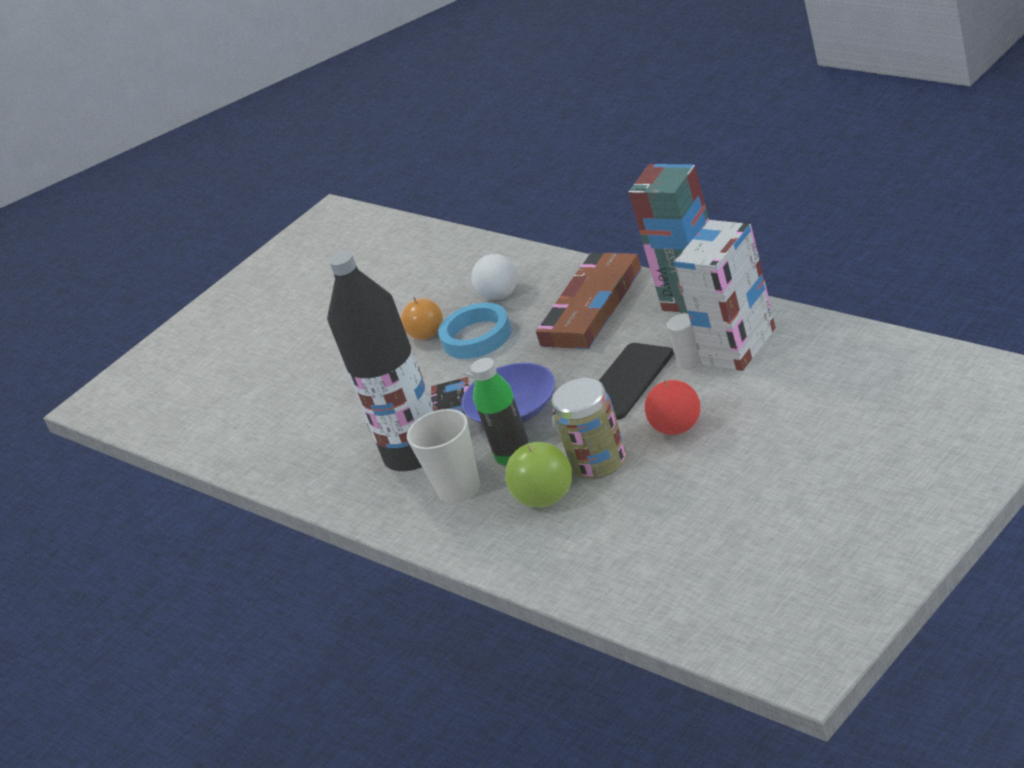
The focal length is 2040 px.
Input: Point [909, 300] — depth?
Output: It's 12.4 feet away.
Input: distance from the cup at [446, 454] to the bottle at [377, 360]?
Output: It's about 0.5 feet.
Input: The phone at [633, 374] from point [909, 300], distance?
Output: Roughly 4.1 feet in a straight line.
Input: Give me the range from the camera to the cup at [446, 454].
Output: The depth is 8.3 feet.
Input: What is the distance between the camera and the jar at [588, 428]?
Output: About 8.2 feet.
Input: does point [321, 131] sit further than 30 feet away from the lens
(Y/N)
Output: N.
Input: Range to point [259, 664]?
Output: Point [259, 664] sits about 11.3 feet away.
